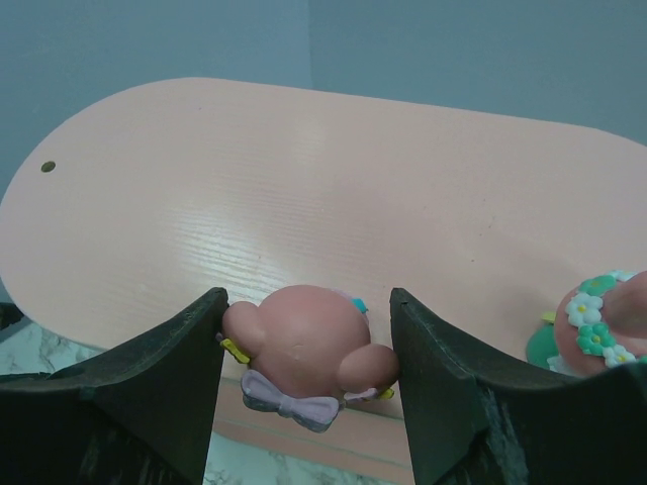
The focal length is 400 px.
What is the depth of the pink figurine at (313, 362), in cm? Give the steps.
Real size ≈ 4.5 cm
Edge pixels: (285, 288), (334, 417)
Apparent size = √((334 - 285)² + (417 - 288)²) = 138 px
Distance from the camera = focal length · real size / apparent size = 400 · 4.5 / 138 = 13.0 cm
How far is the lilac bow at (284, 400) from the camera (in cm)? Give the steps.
Real size ≈ 3.1 cm
Edge pixels: (242, 386), (334, 418)
Apparent size = √((334 - 242)² + (418 - 386)²) = 97 px
Distance from the camera = focal length · real size / apparent size = 400 · 3.1 / 97 = 12.8 cm
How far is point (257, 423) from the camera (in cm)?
30.9
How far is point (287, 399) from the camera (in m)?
0.123
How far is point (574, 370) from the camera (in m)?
0.133
